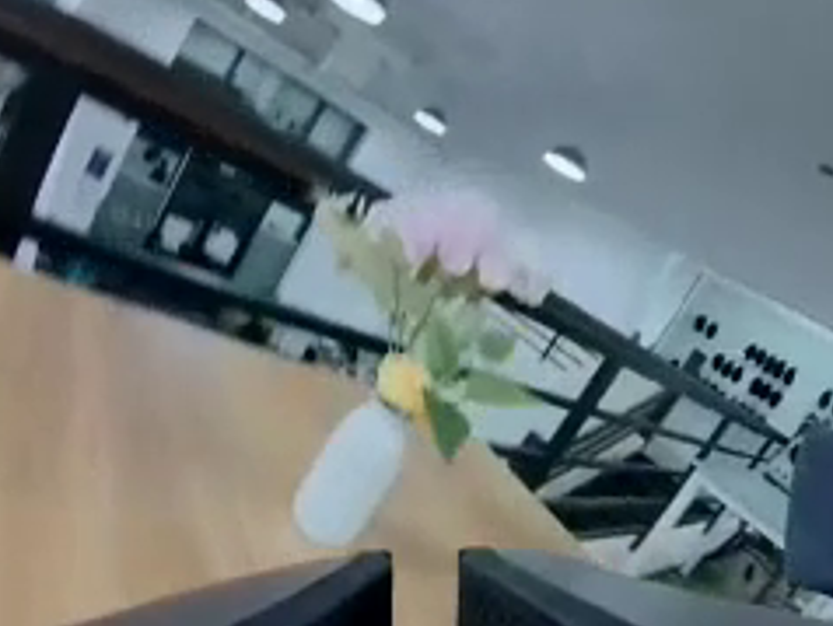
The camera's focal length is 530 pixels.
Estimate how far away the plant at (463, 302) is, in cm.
41.0
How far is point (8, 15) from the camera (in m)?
0.433
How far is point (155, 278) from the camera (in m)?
0.660
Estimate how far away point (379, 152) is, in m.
7.885
